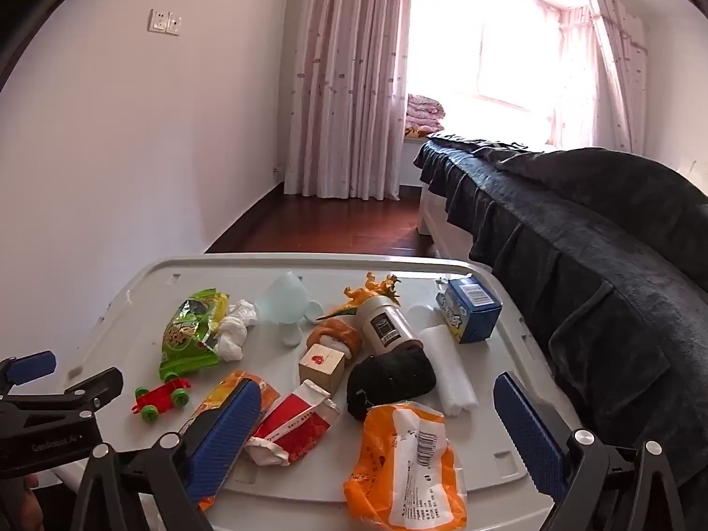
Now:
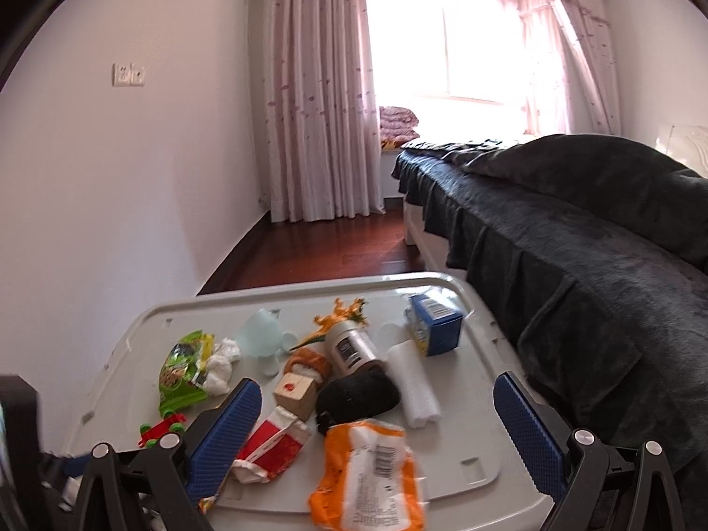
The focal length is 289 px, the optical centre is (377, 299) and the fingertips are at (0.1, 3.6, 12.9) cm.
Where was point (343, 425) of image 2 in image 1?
[386, 406]
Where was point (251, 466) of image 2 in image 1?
[272, 445]
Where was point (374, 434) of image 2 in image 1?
[417, 418]
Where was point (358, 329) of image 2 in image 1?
[393, 306]
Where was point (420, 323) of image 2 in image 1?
[458, 308]
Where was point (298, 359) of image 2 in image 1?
[327, 330]
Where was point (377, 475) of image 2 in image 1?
[418, 463]
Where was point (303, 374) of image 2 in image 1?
[333, 347]
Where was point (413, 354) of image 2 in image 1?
[447, 339]
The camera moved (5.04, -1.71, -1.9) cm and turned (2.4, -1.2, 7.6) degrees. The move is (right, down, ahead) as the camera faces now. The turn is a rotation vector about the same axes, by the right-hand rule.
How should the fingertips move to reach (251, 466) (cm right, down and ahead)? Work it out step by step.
Same point in image 1: (272, 445)
Lens distortion: too large to triangulate
Estimated depth ~ 20.5 cm
Right of the camera ~ -11.1 cm
Down from the camera ~ 14.6 cm
From the fingertips = (right, down, depth) - fingertips = (-11.1, 14.6, 20.5) - (0.1, 3.6, 12.9) = (-11.2, 11.0, 7.6) cm
Is that point where the fingertips would close? no
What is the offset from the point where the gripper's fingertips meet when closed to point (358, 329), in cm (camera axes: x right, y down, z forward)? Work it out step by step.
Same point in image 1: (393, 306)
Lens distortion: small
Corrected for the turn = (393, 306) rotated by (-2.4, 1.2, -7.6) degrees = (401, 316)
Shift in x = 401 - 358 = 43 px
Pixels from centre = 401 - 377 = 24 px
Depth = (focal length * move right - pixels from centre * move ahead) / shift = (289 * 5.04 - 24 * (-1.9)) / 43 = (1456.56 - (-45.6)) / 43 = 1502.16 / 43 = 34.9 cm
Right of the camera = (x - centre x) * depth / focal length = (358 - 377) * 34.9 / 289 = -2.3 cm
Down from the camera = (y - centre y) * depth / focal length = (329 - 299) * 34.9 / 289 = 3.6 cm
From the fingertips = (right, down, depth) - fingertips = (-2.3, 3.6, 34.9) - (0.1, 3.6, 12.9) = (-2.4, 0.0, 22.0) cm
Is that point where the fingertips would close? no
